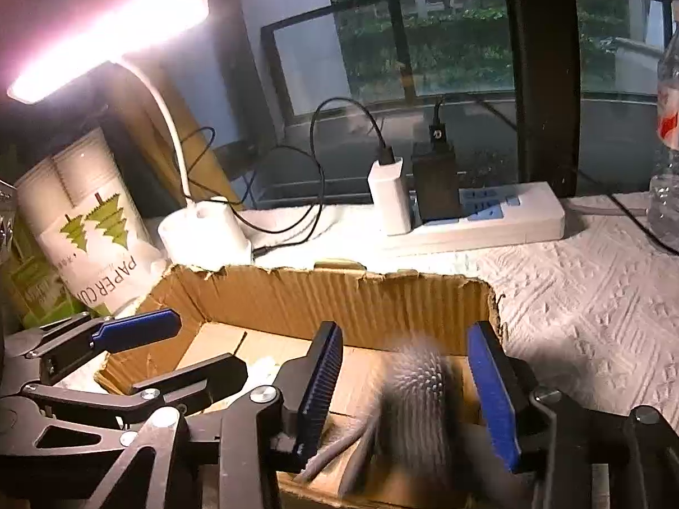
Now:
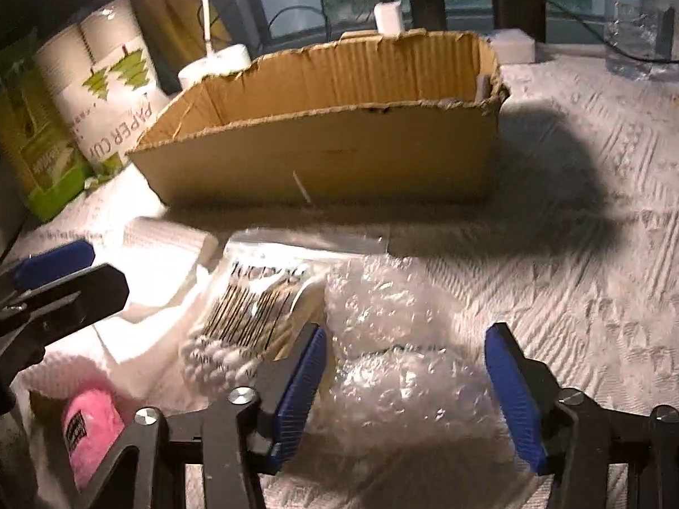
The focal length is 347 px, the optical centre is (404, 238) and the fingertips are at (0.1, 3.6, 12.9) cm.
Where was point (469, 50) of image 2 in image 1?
[473, 296]
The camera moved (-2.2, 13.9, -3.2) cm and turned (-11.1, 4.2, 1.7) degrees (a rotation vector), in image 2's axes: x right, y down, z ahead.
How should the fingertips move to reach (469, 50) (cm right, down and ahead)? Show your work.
Match in image 1: (473, 296)
Lens distortion: too large to triangulate
Estimated depth ≈ 23.4 cm
Right of the camera ≈ 4.9 cm
Down from the camera ≈ -14.4 cm
Offset = (right, down, depth) - fingertips = (4.9, -14.4, 23.4) - (0.1, 3.6, 12.9) = (4.8, -18.0, 10.5) cm
Between the fingers? no
